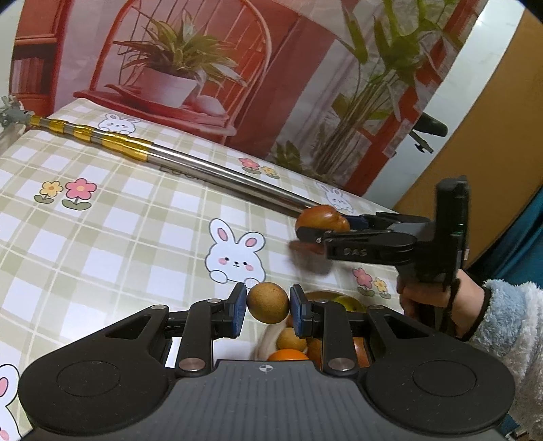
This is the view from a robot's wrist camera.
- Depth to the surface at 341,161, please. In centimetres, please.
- The camera is 74.4 cm from the surface at 341,161.
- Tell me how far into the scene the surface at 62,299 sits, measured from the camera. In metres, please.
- Approximately 0.155 m.
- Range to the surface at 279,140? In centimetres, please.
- It's 67.9 cm away.
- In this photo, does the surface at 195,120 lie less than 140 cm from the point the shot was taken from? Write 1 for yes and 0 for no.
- 1
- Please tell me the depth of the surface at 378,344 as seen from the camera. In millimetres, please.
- Looks like 71 mm.
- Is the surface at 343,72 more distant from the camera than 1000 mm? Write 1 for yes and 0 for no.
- 0
